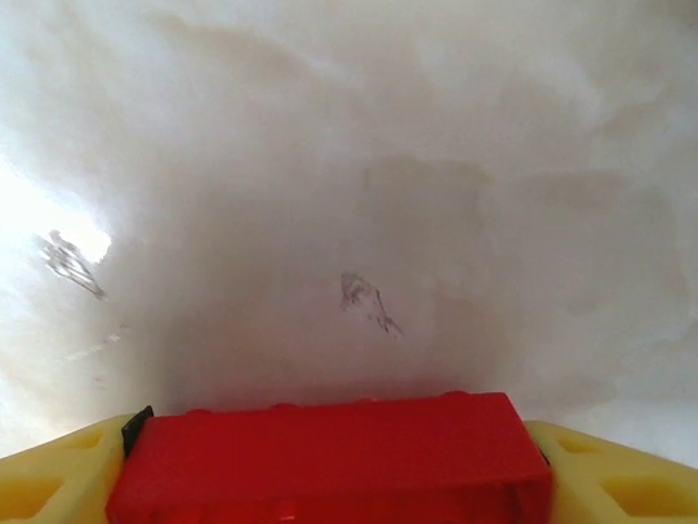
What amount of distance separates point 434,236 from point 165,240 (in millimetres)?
47

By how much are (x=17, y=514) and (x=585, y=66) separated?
0.109 m

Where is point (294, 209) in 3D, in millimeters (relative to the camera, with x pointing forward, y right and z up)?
(86, -9, 9)

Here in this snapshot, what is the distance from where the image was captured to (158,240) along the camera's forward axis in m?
0.086

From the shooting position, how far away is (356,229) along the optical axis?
0.088 meters

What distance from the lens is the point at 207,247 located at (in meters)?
0.087

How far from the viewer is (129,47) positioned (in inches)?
2.93

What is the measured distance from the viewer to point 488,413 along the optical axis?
8.7cm

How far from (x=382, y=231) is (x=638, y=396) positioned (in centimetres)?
6.6

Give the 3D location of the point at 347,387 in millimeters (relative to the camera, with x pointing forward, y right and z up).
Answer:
(100, 0, -25)

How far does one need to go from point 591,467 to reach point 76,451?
7.7cm

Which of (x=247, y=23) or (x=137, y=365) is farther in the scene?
(x=137, y=365)

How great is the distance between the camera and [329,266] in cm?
9.0

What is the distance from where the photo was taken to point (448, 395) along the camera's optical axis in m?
0.094

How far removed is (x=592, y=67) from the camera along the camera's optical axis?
0.081 meters

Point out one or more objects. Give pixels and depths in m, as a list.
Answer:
- red brick [327, 457]: 0.080 m

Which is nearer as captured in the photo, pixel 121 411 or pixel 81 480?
pixel 81 480

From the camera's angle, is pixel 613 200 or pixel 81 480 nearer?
pixel 81 480
